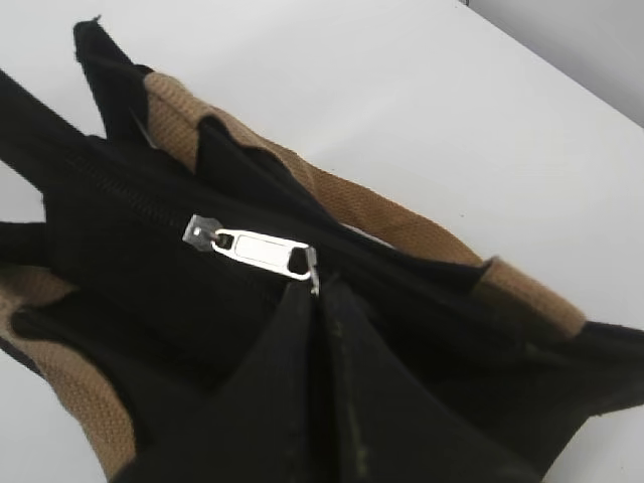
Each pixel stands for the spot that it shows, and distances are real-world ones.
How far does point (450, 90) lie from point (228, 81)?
17.3 centimetres

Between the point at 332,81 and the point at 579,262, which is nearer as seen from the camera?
the point at 579,262

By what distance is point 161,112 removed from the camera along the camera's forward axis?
17.6 cm

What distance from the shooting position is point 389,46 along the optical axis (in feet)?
1.273

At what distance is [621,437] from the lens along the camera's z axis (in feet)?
0.861

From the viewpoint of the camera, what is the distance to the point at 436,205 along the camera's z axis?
32.9 cm

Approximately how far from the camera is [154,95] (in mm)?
174

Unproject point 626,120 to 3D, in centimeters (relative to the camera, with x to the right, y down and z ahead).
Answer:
(20.5, -7.0, 33.9)

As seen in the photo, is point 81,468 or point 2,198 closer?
point 81,468

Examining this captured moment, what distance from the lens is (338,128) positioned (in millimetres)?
365

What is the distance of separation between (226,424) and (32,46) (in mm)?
488

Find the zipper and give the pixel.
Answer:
(258,253)

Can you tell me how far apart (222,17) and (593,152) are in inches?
12.22

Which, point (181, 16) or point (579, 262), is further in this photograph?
point (181, 16)

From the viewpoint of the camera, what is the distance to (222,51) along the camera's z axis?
410 mm

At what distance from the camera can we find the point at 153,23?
1.426ft

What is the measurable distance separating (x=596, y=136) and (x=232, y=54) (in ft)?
0.918

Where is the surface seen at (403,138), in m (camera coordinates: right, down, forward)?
(0.056, -0.061, 0.353)
